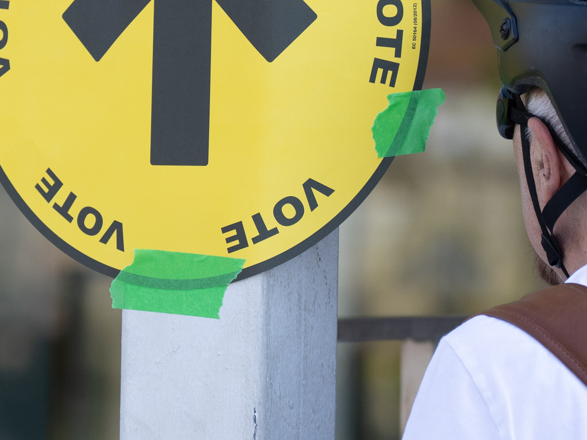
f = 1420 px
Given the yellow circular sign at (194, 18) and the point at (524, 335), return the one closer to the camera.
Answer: point at (524, 335)
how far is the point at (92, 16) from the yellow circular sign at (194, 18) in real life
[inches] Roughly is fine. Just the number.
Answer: 3
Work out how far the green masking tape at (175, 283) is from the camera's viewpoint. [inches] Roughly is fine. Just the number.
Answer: 44
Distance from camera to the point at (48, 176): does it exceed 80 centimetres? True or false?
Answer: true
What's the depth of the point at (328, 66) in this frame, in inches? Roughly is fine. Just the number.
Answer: 45
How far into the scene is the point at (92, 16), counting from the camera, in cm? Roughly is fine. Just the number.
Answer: 115
